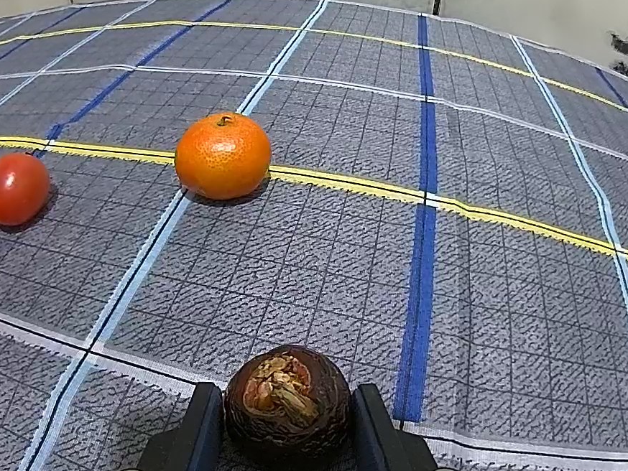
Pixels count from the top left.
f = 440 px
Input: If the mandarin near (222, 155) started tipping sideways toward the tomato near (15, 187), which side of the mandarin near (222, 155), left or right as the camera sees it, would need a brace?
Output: left
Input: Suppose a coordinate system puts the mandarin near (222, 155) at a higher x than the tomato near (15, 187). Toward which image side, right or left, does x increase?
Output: right
